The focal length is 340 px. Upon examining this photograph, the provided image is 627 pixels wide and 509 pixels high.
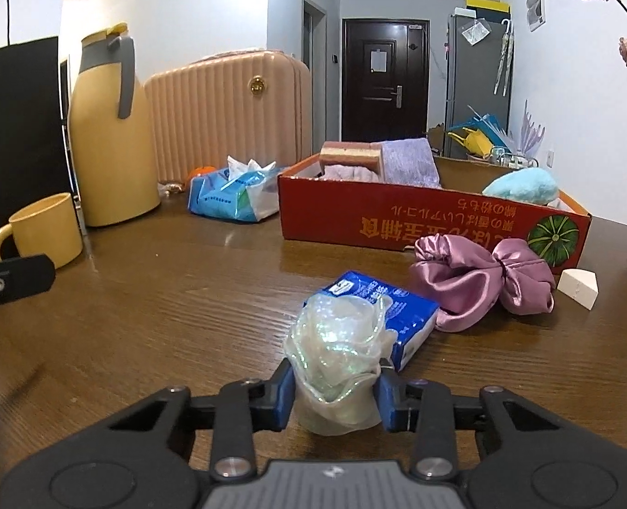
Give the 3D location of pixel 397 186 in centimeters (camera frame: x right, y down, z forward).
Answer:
(7.7, -6.5, 31.1)

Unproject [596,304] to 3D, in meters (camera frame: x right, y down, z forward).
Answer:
(0.267, 0.041, 0.241)

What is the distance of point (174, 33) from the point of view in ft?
8.314

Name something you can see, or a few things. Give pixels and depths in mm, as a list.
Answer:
- table (150, 322): 243 mm
- iridescent wad (337, 363): 117 mm

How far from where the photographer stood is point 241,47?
96.25 inches

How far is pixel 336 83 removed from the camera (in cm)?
416.6

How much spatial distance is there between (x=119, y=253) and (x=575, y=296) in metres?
0.490

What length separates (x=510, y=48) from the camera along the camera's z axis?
2.133 meters

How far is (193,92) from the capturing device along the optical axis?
0.523 meters

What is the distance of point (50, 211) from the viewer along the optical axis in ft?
1.046

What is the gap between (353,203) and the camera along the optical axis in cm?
33.3

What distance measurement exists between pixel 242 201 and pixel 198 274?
13.7 centimetres

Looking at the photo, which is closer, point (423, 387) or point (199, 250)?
point (423, 387)

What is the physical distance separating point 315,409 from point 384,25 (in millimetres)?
4922

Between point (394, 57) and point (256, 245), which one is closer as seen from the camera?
point (256, 245)

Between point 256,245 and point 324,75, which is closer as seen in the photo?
point 256,245

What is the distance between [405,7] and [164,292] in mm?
4848

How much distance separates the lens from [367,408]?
4.57 inches
